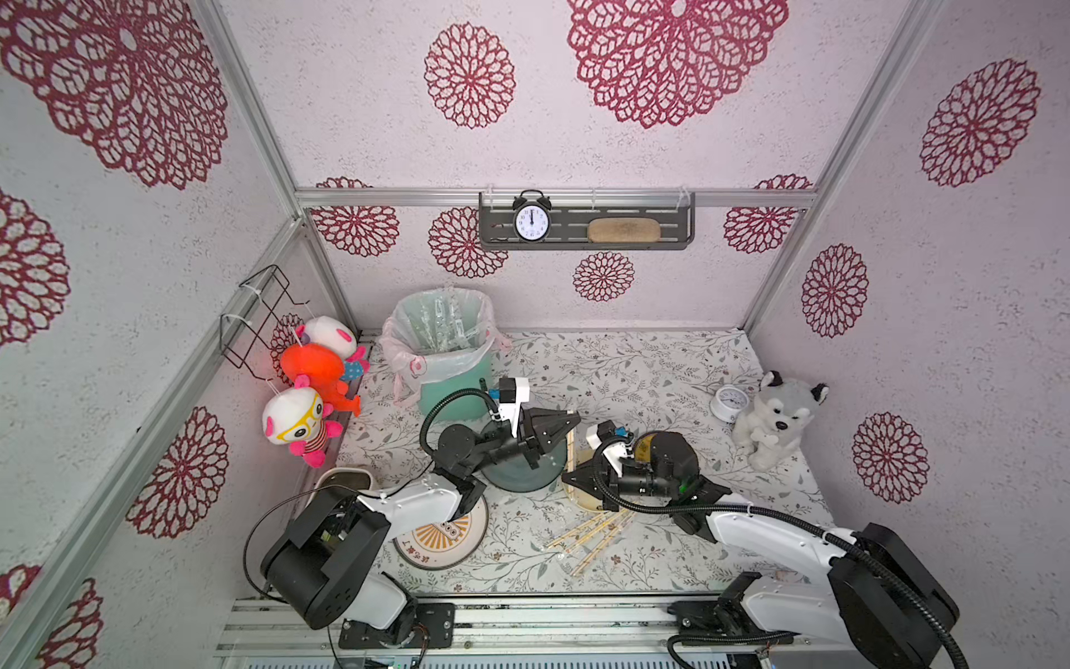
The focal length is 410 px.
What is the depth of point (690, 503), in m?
0.64
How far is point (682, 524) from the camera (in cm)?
64.3
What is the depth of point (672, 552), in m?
0.84
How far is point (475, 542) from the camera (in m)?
0.83
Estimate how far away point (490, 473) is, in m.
0.93
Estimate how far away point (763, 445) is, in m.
0.92
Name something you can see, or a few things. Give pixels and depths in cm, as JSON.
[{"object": "husky plush toy", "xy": [772, 427], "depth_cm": 85.6}, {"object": "white pink plush doll", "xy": [355, 359], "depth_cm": 104.4}, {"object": "metal base rail", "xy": [723, 623], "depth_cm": 68.0}, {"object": "small white round gauge", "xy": [728, 401], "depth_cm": 103.1}, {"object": "red orange plush toy", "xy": [333, 388], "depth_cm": 98.2}]
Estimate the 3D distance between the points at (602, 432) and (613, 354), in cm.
54.6
